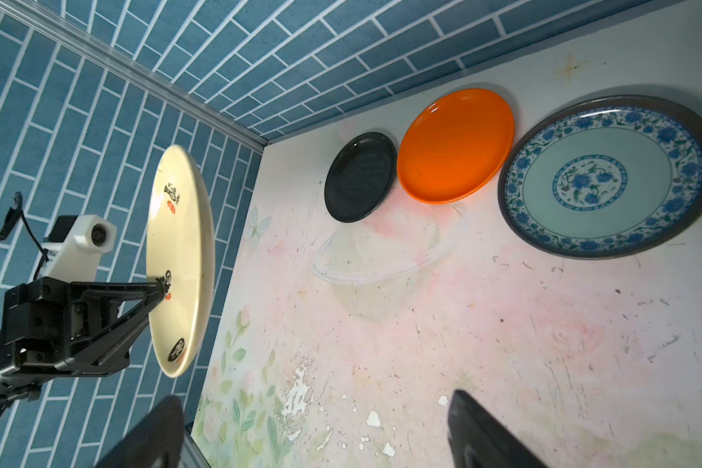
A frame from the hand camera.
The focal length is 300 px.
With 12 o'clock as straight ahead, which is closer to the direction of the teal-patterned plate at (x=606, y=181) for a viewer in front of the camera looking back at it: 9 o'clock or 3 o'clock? 9 o'clock
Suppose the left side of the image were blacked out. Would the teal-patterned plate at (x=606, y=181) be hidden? no
